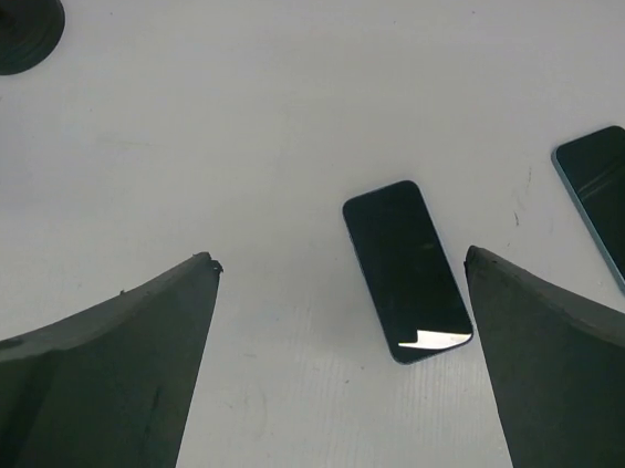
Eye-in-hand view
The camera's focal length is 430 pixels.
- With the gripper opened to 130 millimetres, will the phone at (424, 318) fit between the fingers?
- yes
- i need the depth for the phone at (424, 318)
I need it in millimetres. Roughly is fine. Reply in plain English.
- The depth is 355 millimetres.
